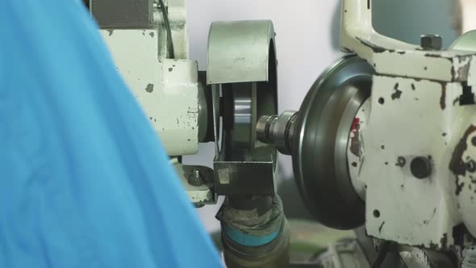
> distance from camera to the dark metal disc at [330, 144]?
125.5 centimeters
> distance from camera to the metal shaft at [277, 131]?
143.6 centimeters
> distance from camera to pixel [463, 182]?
113.4 centimeters
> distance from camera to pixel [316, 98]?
127.7 centimeters
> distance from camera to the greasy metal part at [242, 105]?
157.7 centimeters
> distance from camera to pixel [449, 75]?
114.5 centimeters
